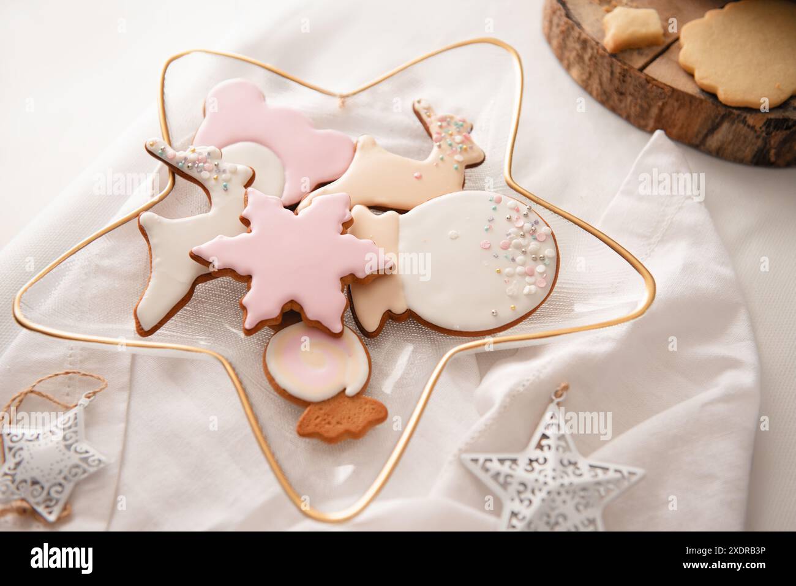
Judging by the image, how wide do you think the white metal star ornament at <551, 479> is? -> 0.070 metres
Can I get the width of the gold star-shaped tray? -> 0.250 metres
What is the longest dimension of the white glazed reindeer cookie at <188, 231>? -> 0.085 metres
